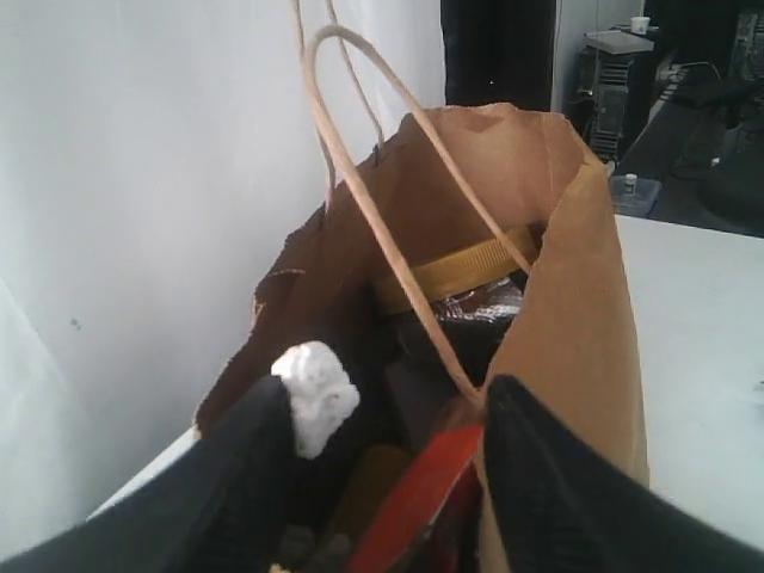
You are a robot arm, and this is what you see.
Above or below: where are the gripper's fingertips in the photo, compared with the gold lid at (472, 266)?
below
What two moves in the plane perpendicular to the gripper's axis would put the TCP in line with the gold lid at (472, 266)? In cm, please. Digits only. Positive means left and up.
-4.4, -3.4
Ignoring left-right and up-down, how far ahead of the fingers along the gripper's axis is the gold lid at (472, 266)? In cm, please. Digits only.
17.2
